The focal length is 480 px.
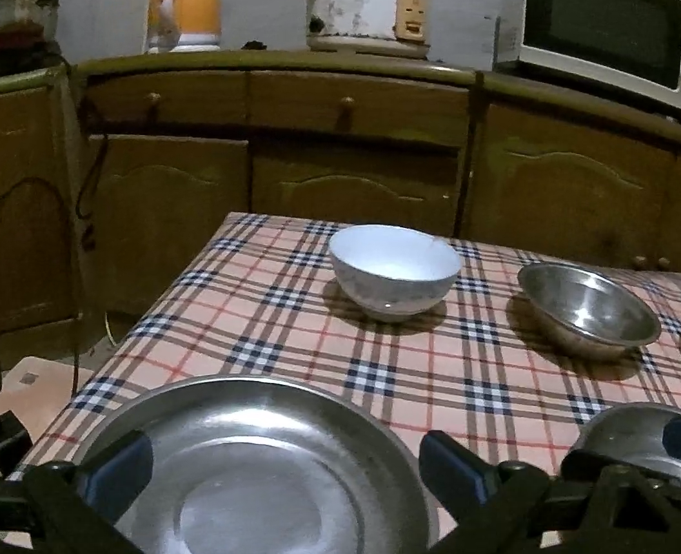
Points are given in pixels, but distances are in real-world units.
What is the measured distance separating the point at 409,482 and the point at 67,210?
37.69 inches

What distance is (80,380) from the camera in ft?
1.730

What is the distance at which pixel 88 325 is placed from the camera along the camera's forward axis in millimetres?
1063

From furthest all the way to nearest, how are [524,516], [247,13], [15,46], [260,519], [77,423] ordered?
1. [247,13]
2. [15,46]
3. [77,423]
4. [260,519]
5. [524,516]

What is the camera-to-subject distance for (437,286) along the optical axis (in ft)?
1.392

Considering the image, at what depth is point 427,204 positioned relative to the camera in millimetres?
843

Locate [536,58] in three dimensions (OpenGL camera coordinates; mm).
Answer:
(363, 402, -762)

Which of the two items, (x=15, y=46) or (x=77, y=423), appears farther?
(x=15, y=46)

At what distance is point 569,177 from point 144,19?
4.065 feet

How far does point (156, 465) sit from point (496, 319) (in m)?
0.374

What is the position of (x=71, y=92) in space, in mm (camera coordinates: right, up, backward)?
(-555, 410, -856)

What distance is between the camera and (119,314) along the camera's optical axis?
3.484 feet

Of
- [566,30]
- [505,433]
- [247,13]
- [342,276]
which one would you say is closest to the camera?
[505,433]

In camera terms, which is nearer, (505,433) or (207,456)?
(207,456)

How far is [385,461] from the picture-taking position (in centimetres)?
29.5

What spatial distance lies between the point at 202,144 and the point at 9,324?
0.630m

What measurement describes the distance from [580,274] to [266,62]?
23.79 inches

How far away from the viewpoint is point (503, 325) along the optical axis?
0.494m

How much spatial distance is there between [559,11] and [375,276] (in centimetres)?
68.9

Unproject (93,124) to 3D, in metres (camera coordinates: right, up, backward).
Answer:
(-0.506, 0.335, -0.882)

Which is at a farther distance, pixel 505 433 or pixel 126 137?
pixel 126 137

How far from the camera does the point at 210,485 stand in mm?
274

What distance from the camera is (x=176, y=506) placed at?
25.4cm
